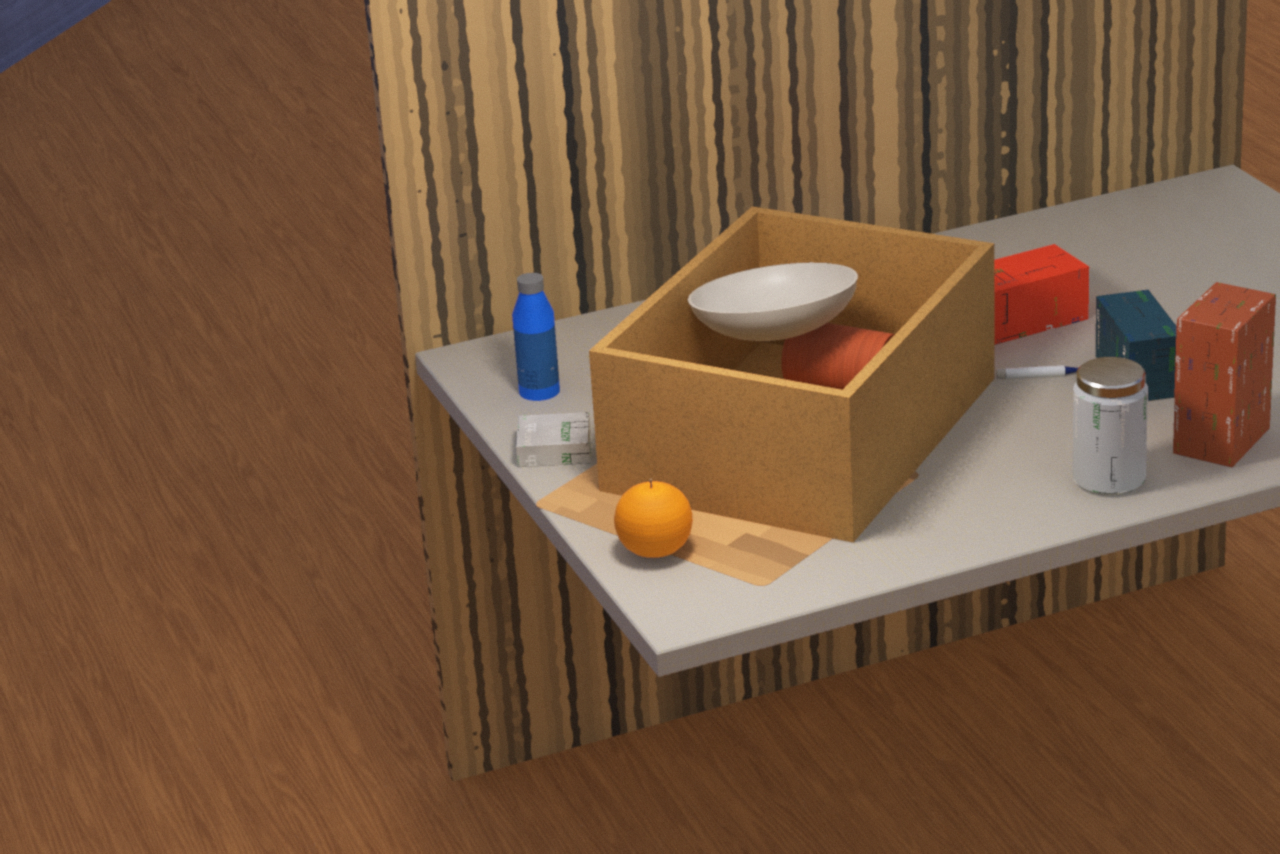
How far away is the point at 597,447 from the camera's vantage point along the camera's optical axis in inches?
123.43

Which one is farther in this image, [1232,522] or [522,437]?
[1232,522]

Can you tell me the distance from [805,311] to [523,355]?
0.38m

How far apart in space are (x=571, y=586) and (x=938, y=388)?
2.365ft

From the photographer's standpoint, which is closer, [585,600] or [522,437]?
[522,437]

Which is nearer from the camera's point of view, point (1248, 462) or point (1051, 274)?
point (1248, 462)

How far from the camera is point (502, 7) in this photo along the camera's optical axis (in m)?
3.35

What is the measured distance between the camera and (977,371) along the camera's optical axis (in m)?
3.28

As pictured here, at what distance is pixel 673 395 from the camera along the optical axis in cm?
305.6

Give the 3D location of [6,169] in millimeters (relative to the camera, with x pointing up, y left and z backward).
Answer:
(505, 1242, -5721)

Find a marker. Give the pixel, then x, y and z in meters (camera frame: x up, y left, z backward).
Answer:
(1034, 372), at (0.062, -0.450, -3.331)

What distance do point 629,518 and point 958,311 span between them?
46.8 centimetres

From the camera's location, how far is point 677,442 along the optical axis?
3.08 m

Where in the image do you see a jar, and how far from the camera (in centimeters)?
(1110,426), 304.3 centimeters

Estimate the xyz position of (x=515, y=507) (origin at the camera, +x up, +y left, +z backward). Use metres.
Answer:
(-0.100, 0.155, -3.636)

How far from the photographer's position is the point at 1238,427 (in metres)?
3.11

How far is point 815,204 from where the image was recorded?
361.9 centimetres

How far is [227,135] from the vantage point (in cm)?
581.1

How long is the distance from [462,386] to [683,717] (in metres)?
0.69
